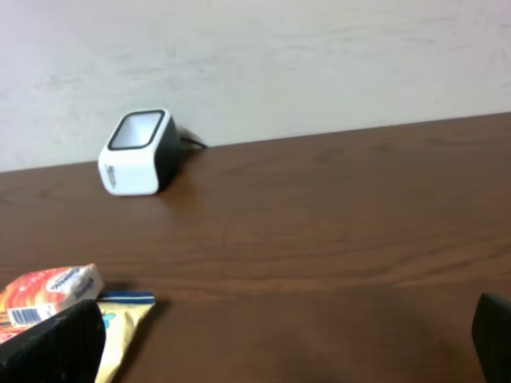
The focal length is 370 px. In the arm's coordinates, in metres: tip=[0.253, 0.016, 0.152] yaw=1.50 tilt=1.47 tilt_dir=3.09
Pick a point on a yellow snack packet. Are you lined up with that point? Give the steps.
Yellow snack packet: pixel (124, 306)
Going straight down, the gripper lands: below the image
Error right in the image ≈ -0.155 m
Error up in the image ≈ 0.149 m
Image right, in the arm's axes = (cos(yaw), sin(yaw)) = (cos(1.50), sin(1.50)) = (0.071, 0.997)
Image up, in the arm's axes = (-sin(yaw), cos(yaw)) = (-0.997, 0.071)
Move = error right × image right + error up × image up = -0.155 × (0.071, 0.997) + 0.149 × (-0.997, 0.071) = (-0.160, -0.144) m
New position = tip + move = (0.253, 0.016) + (-0.160, -0.144) = (0.093, -0.128) m
Distance to move = √((-0.160)² + (-0.144)²) = 0.215 m
Lined up (within 0.02 m)? 0.215 ≥ 0.02, so no
